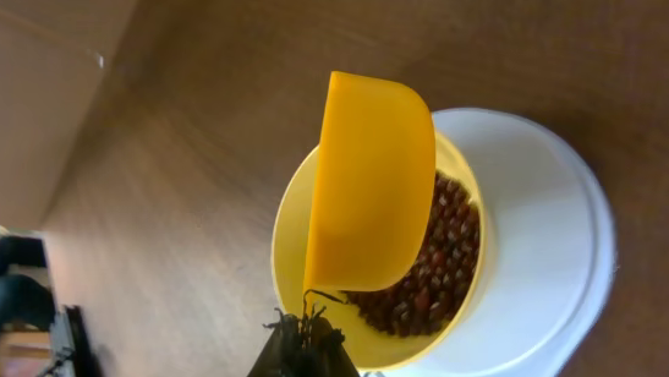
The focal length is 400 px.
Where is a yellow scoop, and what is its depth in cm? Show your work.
Position in the image: (376, 164)
Edge pixels: (360, 290), (387, 81)
Apparent size = √((387 - 360)² + (290 - 81)²) = 211 px
Actual size ≈ 6.4 cm
Depth = focal length · actual size / apparent size = 400 · 6.4 / 211 = 12.1 cm
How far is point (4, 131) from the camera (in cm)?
75.5
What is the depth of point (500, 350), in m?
0.180
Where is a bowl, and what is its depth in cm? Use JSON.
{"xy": [380, 351], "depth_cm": 18.8}
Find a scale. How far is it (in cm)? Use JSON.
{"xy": [489, 370], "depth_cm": 18.3}
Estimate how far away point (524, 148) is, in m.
0.192
